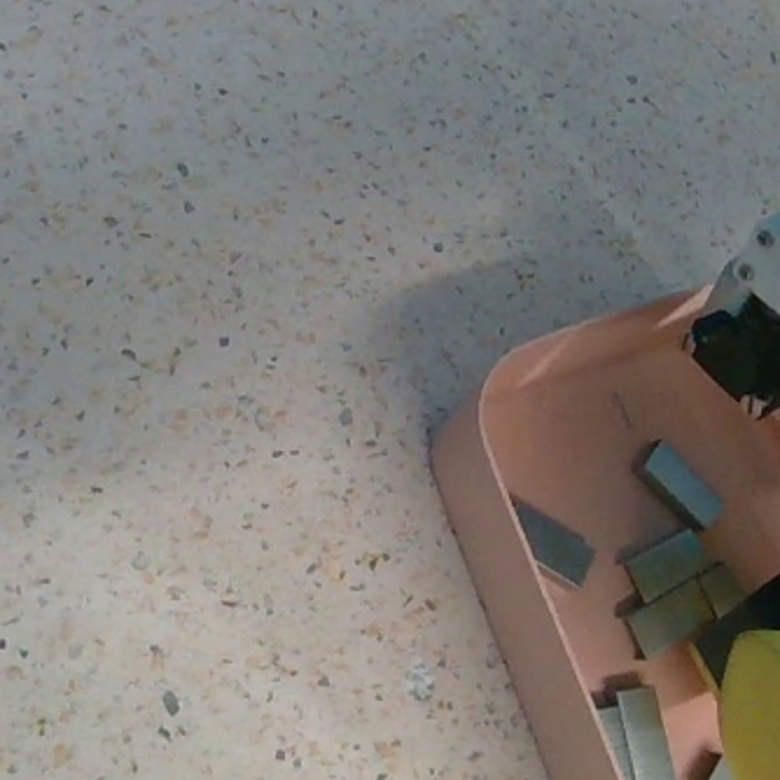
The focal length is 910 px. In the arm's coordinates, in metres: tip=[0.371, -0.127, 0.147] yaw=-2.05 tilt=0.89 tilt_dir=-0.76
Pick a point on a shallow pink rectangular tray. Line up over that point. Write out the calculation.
Shallow pink rectangular tray: at (484, 463)
Where the gripper would land: (143, 685)
Error right in the image ≈ 0.073 m
Error up in the image ≈ 0.051 m
Image right, in the arm's axes = (cos(yaw), sin(yaw)) = (cos(-2.05), sin(-2.05)) = (-0.461, -0.887)
Image up, in the arm's axes = (-sin(yaw), cos(yaw)) = (0.887, -0.461)
Move = error right × image right + error up × image up = 0.073 × (-0.461, -0.887) + 0.051 × (0.887, -0.461) = (0.012, -0.088) m
New position = tip + move = (0.371, -0.127) + (0.012, -0.088) = (0.383, -0.215) m
Length of the move = √(0.012² + (-0.088)²) = 0.089 m
Lined up before the move (within 0.02 m)? 0.089 ≥ 0.02, so no
